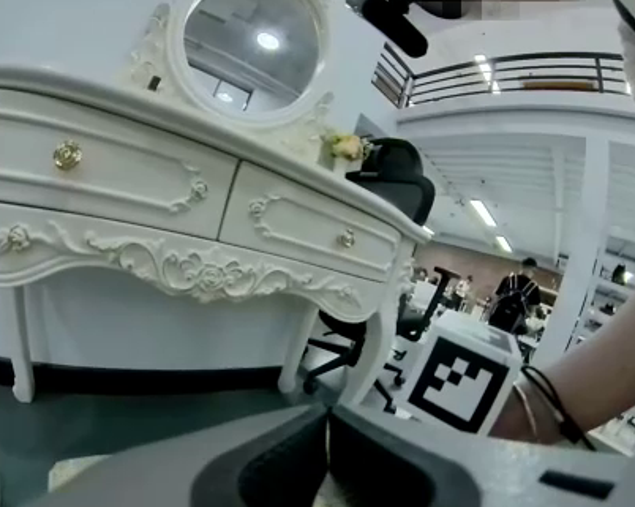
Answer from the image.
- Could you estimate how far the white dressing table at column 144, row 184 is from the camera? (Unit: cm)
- 25.7 cm.
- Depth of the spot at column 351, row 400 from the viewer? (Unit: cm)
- 60.3 cm.
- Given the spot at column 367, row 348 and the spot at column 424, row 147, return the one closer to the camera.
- The spot at column 367, row 348.
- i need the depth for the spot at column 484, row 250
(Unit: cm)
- 498.8 cm.
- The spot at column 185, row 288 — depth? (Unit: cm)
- 30.7 cm.
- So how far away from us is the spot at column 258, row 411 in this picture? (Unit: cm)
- 75.9 cm.
